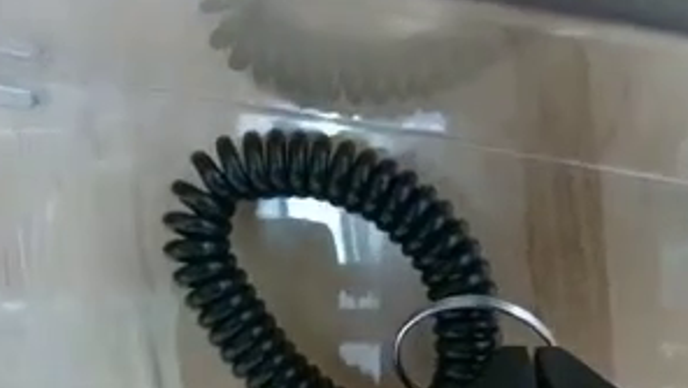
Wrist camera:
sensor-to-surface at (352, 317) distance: 12.2 centimeters
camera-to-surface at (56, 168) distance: 13.3 centimeters
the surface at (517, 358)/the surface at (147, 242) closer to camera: the surface at (517, 358)
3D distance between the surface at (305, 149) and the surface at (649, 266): 5.8 centimeters
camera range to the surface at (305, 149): 12.2 centimeters
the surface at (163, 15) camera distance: 12.8 centimeters
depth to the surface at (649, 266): 11.5 centimeters
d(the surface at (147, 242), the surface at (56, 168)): 1.9 centimeters
